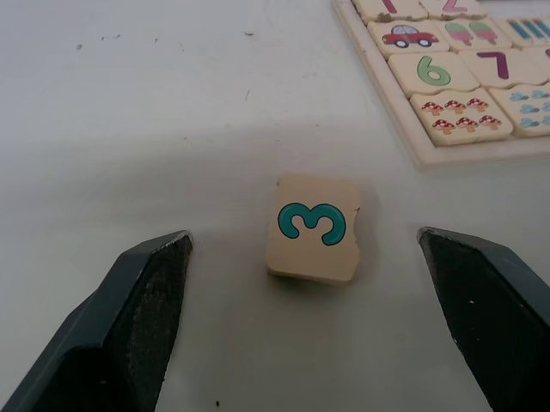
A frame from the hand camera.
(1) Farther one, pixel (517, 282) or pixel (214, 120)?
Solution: pixel (214, 120)
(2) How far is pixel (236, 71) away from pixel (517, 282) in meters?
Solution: around 0.130 metres
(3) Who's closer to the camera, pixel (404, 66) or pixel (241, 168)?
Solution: pixel (241, 168)
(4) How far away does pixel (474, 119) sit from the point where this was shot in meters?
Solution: around 0.136 metres
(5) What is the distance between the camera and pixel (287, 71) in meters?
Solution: around 0.152 metres
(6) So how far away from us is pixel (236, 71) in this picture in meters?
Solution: around 0.150 metres
